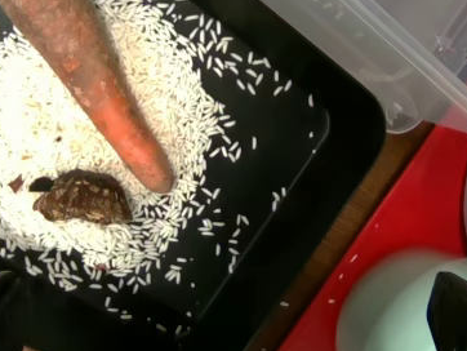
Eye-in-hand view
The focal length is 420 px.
lateral correction for the red serving tray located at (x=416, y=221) = 4.8 inches right
the small brown food scrap located at (x=87, y=195) offset from gripper (L/R) = 2.6 inches left
forward reach from the jaw tips to the small brown food scrap located at (x=87, y=195) = 3.8 inches
